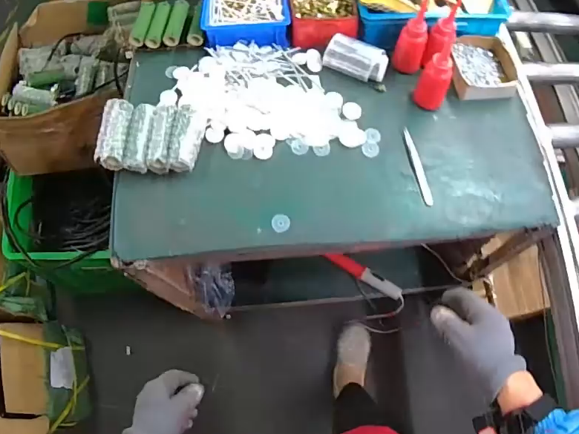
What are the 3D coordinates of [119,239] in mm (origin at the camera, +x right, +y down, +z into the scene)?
(-248, 37, 636)

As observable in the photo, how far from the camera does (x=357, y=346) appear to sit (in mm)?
1242

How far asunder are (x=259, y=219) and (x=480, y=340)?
1.125 ft

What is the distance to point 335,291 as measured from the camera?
1.063m

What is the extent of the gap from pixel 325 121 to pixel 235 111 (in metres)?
0.142

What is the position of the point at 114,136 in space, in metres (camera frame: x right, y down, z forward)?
(-0.264, -0.114, 0.641)

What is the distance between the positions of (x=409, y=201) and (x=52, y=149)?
85.8cm

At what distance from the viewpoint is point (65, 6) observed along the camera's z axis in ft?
3.247

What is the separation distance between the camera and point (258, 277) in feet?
3.371

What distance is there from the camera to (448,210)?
64.6cm

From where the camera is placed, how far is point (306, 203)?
65.9 centimetres

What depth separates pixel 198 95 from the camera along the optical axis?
699 millimetres

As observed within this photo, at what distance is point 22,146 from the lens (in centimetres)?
97.4

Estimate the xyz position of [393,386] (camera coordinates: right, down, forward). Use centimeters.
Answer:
(31.9, 55.0, 136.6)

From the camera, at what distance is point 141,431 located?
0.468 metres

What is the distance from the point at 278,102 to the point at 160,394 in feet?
1.514
